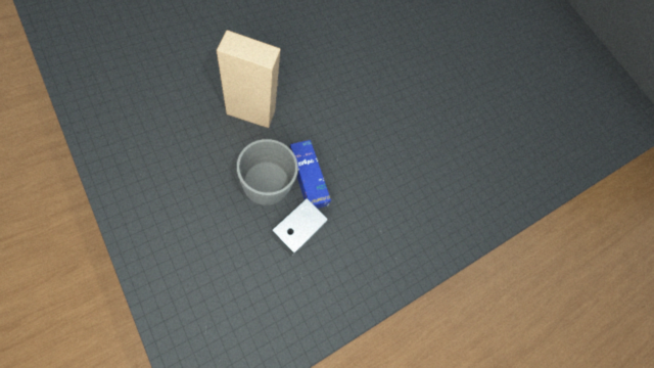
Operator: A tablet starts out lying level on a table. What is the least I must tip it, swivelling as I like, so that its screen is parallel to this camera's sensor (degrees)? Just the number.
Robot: 22
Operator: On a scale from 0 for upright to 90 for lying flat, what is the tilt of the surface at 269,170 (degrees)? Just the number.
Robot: 90
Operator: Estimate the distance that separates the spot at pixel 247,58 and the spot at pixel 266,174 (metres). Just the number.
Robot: 0.23
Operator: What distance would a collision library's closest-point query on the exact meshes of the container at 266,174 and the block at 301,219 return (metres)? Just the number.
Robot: 0.03
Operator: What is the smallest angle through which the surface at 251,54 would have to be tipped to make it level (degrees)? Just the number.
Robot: 1
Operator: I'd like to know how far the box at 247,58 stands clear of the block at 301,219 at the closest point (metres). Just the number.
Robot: 0.19
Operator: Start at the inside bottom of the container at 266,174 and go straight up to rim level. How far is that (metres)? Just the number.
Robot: 0.08
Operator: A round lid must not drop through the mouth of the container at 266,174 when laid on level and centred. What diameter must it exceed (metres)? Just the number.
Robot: 0.10
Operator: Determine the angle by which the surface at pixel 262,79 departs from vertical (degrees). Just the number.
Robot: 0
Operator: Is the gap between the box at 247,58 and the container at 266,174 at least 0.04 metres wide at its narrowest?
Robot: Yep
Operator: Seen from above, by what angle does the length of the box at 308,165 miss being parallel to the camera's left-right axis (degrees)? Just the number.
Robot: 71
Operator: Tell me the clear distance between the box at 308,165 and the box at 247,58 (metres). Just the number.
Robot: 0.07
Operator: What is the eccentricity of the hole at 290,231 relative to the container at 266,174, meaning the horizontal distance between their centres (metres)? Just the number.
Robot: 0.12
